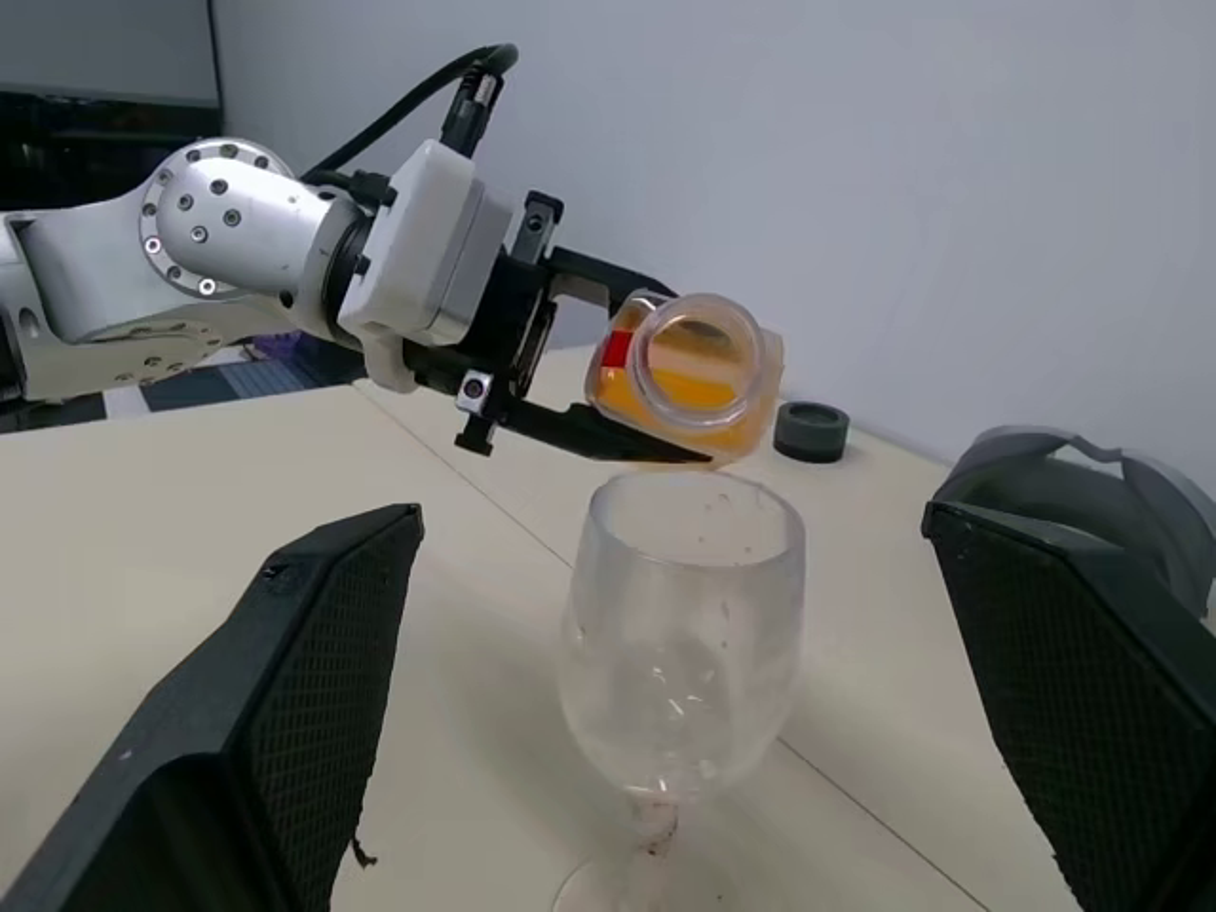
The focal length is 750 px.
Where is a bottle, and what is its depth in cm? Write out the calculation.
Pixel: (686, 369)
Endpoints: (610, 330), (773, 408)
Size in the image = √((773 − 610)² + (408 − 330)²) = 181 px
True size ≈ 5.2 cm
Depth = focal length × true size / size in the image = 750 × 5.2 / 181 = 21.5 cm
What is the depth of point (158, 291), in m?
0.248
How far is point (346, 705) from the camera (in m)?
0.074
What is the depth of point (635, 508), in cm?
21.9
